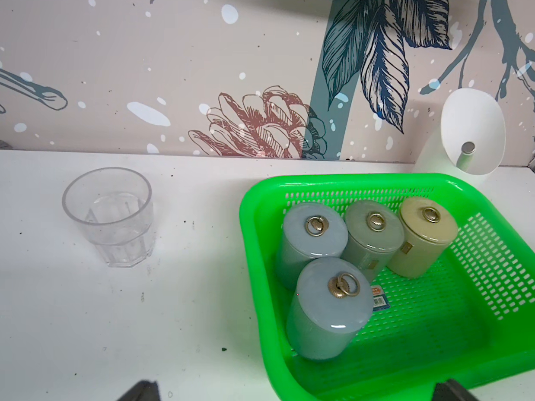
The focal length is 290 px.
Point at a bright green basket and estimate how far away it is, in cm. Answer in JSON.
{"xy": [476, 323], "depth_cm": 41.3}
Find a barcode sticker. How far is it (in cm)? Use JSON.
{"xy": [381, 303], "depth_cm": 40.2}
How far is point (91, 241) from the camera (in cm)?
31.2
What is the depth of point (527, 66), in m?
0.60
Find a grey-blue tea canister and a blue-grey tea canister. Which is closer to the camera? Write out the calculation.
Grey-blue tea canister: at (332, 304), depth ~ 26.3 cm
Blue-grey tea canister: at (373, 224), depth ~ 35.6 cm
Comparison: 26.3 < 35.6
Answer: grey-blue tea canister
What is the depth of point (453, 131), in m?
0.48
